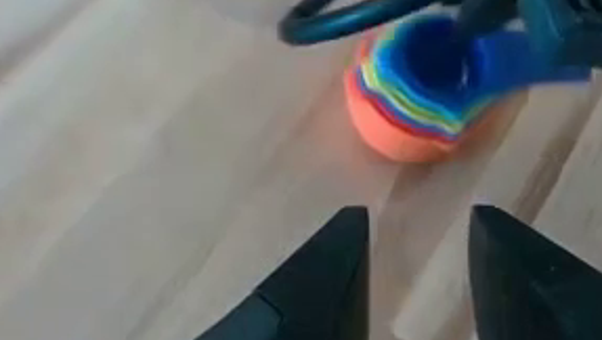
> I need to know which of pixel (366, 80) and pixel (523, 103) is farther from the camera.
Pixel (523, 103).
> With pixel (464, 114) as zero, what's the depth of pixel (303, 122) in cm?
6.1 centimetres.
